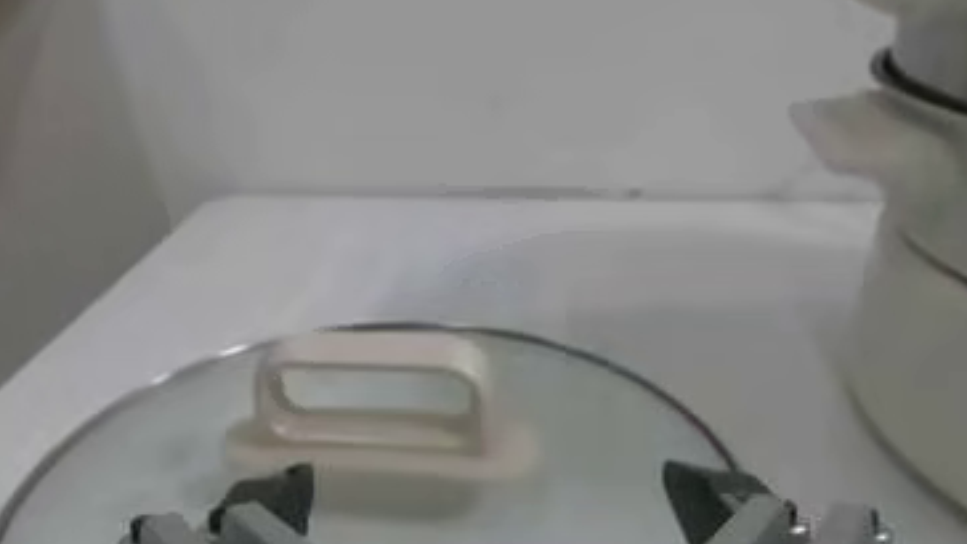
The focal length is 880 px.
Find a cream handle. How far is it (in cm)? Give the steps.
Location: (341, 351)
Endpoints: (256, 392), (490, 392)
Span in pixels = 490 - 256 = 234 px
Actual span ≈ 8.8 cm
Depth = focal length * actual span / span in pixels = 880 * 8.8 / 234 = 33.1 cm
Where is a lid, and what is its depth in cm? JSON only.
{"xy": [487, 444], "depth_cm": 31.5}
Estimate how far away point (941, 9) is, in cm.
27.7
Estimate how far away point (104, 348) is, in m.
0.465
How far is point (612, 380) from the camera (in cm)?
40.9
